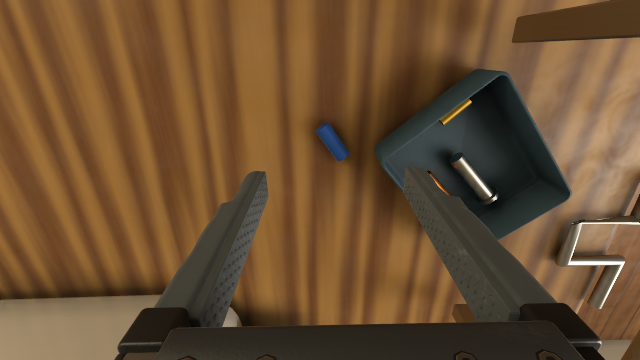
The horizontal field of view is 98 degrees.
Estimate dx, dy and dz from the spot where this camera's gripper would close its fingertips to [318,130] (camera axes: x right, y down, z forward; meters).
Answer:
(-0.011, -0.052, 0.120)

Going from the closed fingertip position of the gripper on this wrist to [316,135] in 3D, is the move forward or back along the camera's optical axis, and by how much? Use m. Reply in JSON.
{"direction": "forward", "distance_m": 0.135}

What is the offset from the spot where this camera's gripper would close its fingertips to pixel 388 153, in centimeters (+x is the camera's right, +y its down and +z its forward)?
(5.6, -2.6, 9.9)

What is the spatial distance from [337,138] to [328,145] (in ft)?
0.039

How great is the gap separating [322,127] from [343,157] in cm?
3.9

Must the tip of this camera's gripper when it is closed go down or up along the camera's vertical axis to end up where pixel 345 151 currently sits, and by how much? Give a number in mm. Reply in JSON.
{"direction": "up", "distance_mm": 31}

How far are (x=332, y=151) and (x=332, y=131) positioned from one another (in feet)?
0.069

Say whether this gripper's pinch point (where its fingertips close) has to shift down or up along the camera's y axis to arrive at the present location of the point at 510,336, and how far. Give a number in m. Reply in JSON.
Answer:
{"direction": "down", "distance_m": 0.030}

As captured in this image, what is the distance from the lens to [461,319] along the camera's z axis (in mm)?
352

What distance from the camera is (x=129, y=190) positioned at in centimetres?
33.0

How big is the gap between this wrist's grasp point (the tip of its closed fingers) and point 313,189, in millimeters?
163

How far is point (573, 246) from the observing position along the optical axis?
0.349 meters

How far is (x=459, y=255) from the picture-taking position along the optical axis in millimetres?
100

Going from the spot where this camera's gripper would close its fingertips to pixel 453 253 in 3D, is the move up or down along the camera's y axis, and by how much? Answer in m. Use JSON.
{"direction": "down", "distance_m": 0.026}

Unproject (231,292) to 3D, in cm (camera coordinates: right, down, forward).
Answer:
(-3.1, 4.0, 10.0)

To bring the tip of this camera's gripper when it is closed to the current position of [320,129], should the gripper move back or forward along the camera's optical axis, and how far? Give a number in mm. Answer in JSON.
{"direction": "forward", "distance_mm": 118}

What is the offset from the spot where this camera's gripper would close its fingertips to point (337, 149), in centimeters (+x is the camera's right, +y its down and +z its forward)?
(0.9, -3.3, 12.6)

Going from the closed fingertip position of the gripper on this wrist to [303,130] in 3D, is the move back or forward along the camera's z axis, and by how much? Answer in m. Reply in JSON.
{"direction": "forward", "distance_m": 0.133}

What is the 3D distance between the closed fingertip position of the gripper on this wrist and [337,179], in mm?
157

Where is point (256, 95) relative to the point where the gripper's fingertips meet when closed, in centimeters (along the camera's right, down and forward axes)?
(-7.4, -8.7, 11.8)
